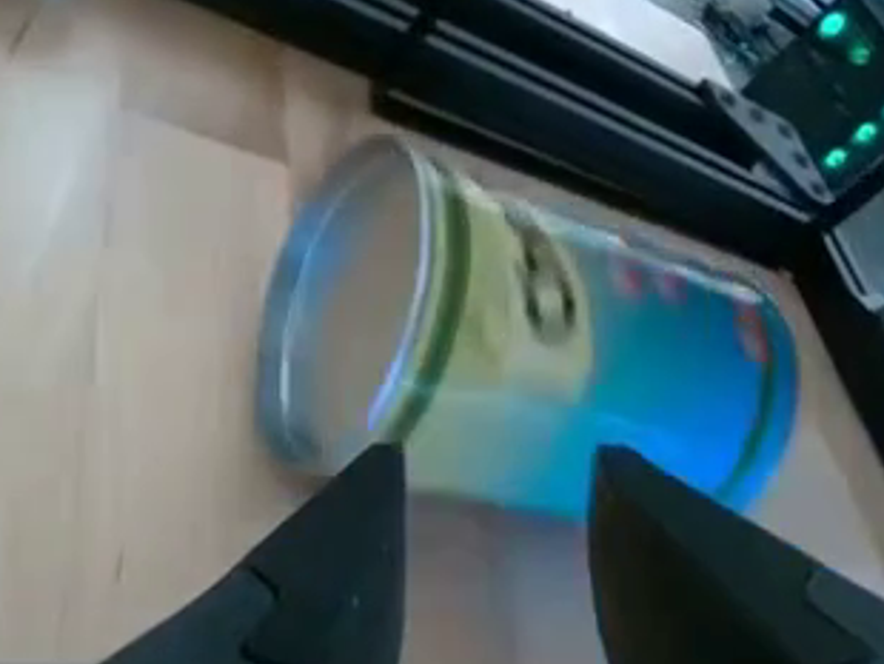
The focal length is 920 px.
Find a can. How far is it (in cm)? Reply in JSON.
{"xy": [491, 334], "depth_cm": 16.2}
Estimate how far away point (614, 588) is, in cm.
9.8
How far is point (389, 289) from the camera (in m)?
0.168
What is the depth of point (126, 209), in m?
0.208
